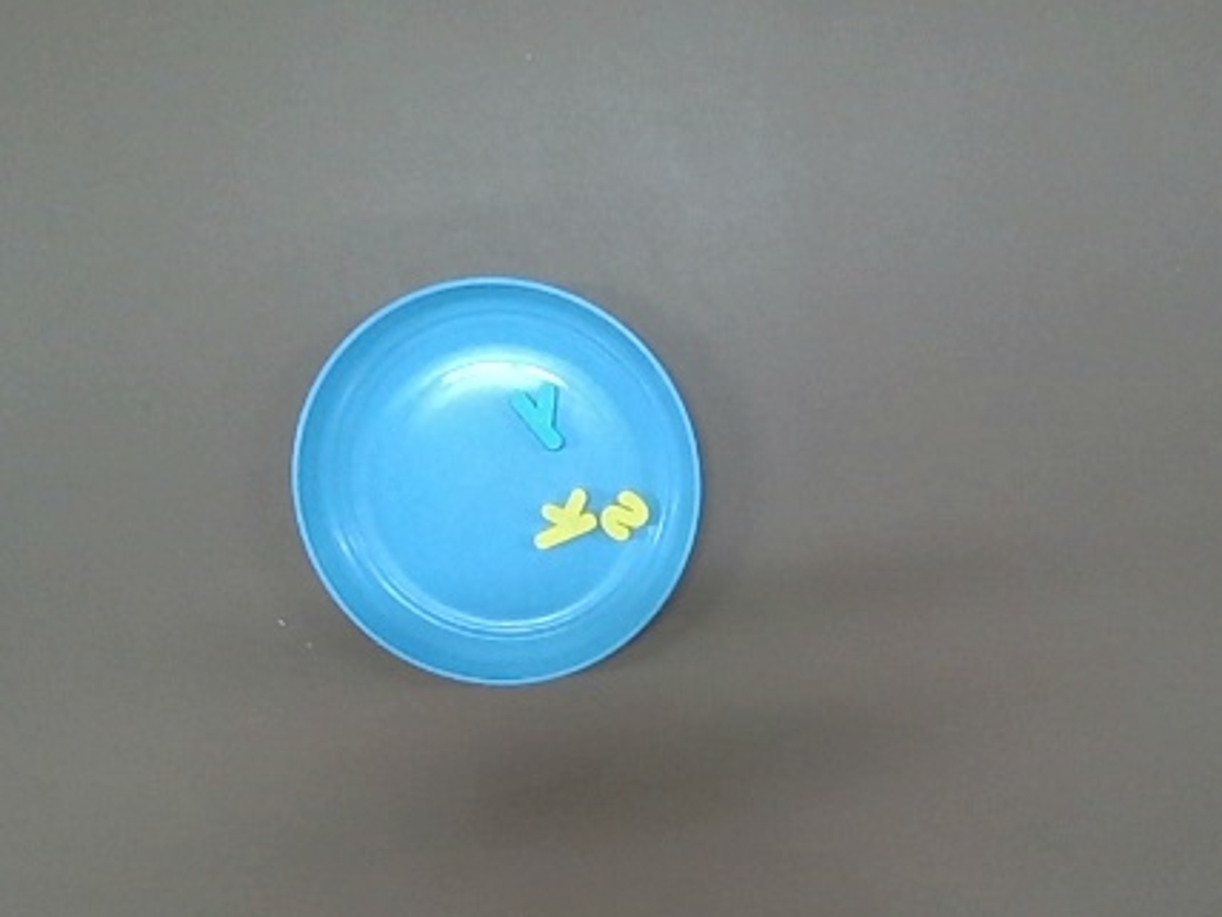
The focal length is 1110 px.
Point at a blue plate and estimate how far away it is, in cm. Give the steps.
Pixel: (409, 547)
Opposite edges: (292, 481), (703, 481)
Apparent size = 703 - 292 = 411 px
True size ≈ 20.1 cm
Depth = focal length · true size / apparent size = 1110 · 20.1 / 411 = 54.3 cm
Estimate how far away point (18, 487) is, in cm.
55.4
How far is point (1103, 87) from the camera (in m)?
0.525
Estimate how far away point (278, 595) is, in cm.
57.1
